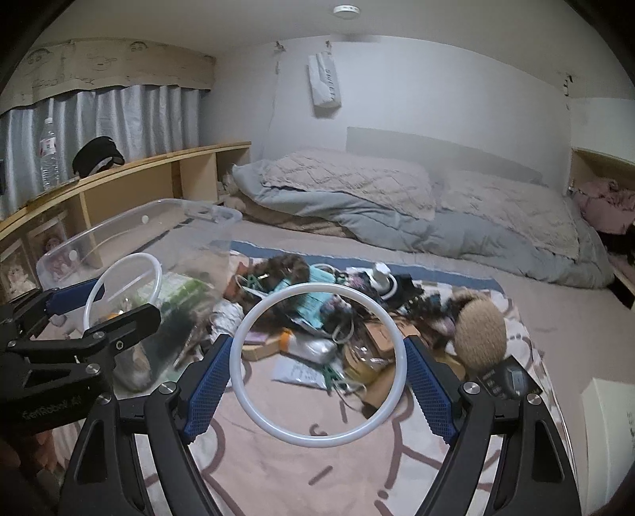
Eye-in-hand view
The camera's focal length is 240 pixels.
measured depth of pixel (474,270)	26.6 inches
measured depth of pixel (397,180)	32.2 inches
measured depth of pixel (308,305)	16.1 inches
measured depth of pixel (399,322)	13.7 inches
